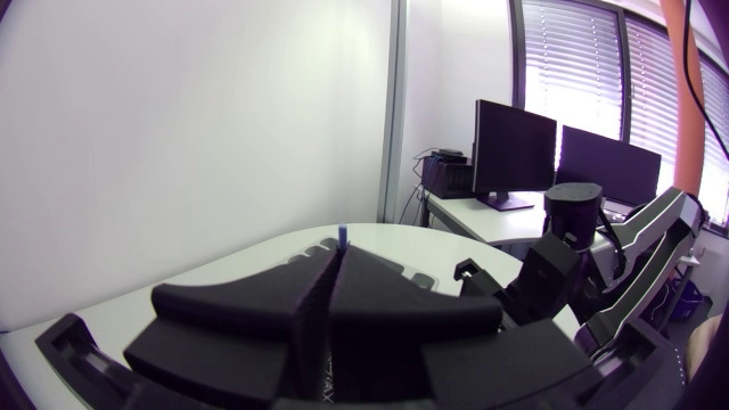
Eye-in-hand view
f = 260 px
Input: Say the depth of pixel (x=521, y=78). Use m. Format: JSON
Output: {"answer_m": 1.759}
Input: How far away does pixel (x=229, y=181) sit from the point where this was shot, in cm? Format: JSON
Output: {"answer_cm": 69.9}
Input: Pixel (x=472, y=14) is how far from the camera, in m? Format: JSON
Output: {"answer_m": 1.741}
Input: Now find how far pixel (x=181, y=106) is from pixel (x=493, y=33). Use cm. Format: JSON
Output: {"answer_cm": 231.2}
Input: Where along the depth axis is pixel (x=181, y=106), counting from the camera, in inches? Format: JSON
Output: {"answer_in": 20.8}
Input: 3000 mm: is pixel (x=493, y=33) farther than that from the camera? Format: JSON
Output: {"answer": false}
